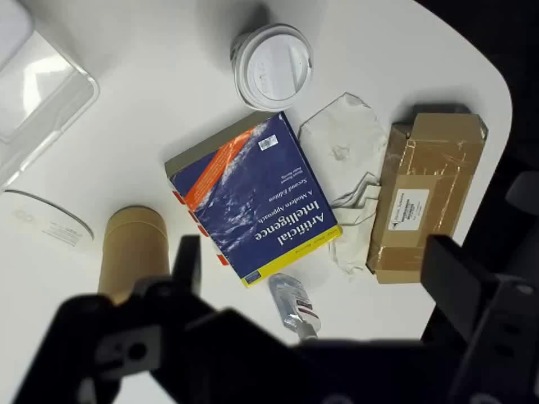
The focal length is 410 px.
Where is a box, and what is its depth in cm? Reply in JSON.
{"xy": [435, 146], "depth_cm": 60.9}
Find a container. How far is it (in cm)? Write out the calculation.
Location: (270, 54)
Opposite edges: (265, 26), (281, 110)
Apparent size = sqrt((281 - 265)^2 + (110 - 26)^2) = 86 px
True size ≈ 9.7 cm
Depth = focal length * true size / apparent size = 410 * 9.7 / 86 = 46.2 cm
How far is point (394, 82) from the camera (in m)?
0.613
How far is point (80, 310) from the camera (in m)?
0.104
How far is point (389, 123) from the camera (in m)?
0.645
